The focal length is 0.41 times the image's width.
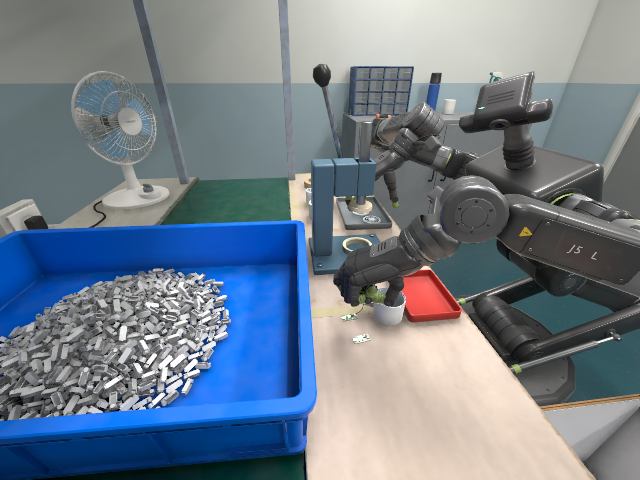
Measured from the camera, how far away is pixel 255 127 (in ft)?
6.860

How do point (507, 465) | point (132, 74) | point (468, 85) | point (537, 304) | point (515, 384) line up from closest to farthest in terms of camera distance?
1. point (507, 465)
2. point (515, 384)
3. point (537, 304)
4. point (132, 74)
5. point (468, 85)

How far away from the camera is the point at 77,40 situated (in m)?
1.726

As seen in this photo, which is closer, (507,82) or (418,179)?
(507,82)

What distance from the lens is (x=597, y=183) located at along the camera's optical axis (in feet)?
2.049

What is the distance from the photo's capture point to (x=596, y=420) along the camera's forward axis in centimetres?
56.4

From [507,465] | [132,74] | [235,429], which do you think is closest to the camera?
[235,429]

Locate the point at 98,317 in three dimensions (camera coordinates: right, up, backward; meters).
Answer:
(-0.328, -0.115, -0.413)

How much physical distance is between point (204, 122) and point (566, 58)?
9.016 ft

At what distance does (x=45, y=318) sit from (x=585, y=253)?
775 mm

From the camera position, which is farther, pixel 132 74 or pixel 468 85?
pixel 468 85

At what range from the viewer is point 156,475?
317 millimetres

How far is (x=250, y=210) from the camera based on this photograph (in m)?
0.950

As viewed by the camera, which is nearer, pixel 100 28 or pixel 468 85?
pixel 100 28

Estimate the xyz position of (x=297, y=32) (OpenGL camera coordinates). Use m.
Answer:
(-0.148, 1.363, -1.834)

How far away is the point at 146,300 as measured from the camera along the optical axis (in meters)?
0.479

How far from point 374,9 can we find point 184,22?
1.212 m

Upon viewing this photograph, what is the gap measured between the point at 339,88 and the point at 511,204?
79.78 inches

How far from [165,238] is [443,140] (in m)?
1.828

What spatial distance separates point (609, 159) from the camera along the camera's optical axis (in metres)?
1.922

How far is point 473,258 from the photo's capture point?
202.6 centimetres

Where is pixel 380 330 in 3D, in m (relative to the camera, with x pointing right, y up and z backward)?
(0.106, -0.159, -0.491)

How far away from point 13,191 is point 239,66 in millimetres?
1967
